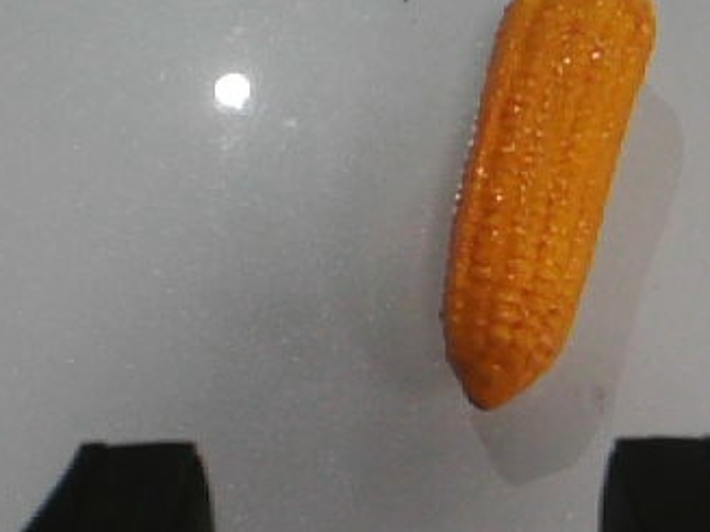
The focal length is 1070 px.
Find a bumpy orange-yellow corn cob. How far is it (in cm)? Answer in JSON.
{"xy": [576, 35], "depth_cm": 30.8}
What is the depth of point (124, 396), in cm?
32.2
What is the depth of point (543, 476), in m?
0.304
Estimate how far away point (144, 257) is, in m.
0.339
